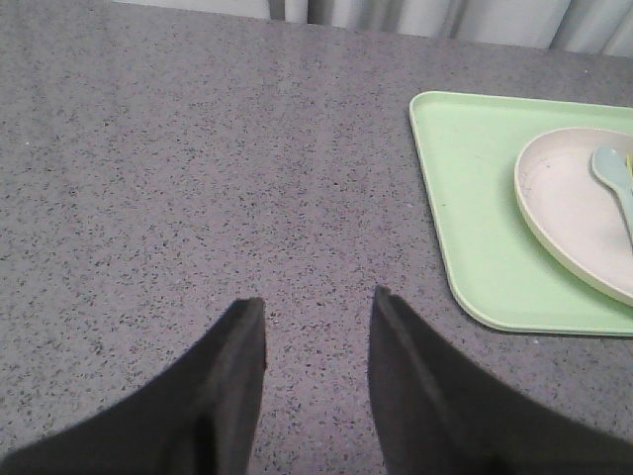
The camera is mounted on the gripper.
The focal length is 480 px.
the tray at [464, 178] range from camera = 42.2 centimeters.
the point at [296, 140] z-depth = 43.7 centimeters.
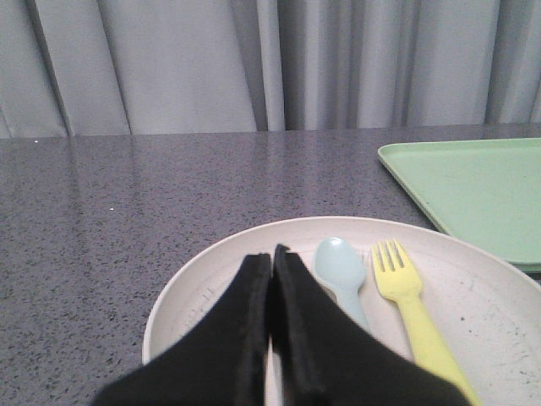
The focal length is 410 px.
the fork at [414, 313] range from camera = 22.3 centimeters.
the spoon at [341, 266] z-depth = 26.2 centimeters.
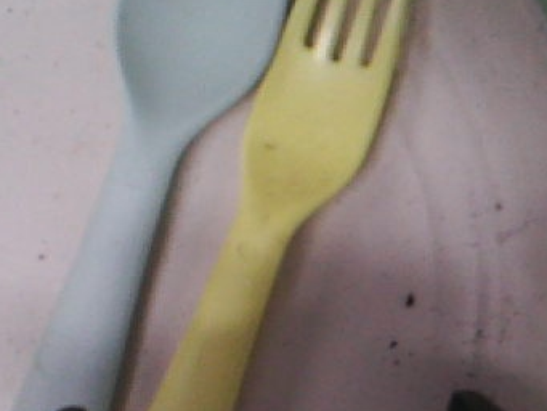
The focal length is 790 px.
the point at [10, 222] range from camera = 16.1 centimeters.
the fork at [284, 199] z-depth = 15.3 centimeters.
